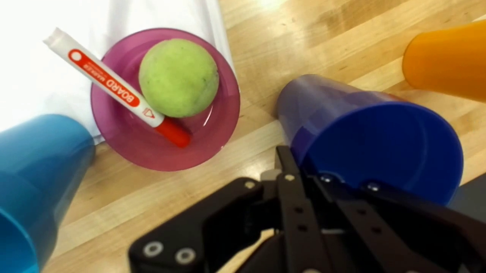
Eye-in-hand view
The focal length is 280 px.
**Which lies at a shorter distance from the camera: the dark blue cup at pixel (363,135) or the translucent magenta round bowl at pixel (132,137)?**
Looks like the dark blue cup.

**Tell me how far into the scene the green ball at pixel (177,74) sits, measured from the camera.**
It's 20.3 cm away.

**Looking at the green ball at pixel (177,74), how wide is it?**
It's about 6.1 cm across.

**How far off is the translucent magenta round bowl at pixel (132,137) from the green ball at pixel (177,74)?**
8.2 cm or so.

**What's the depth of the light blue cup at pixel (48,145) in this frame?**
Maybe 19.8 cm.

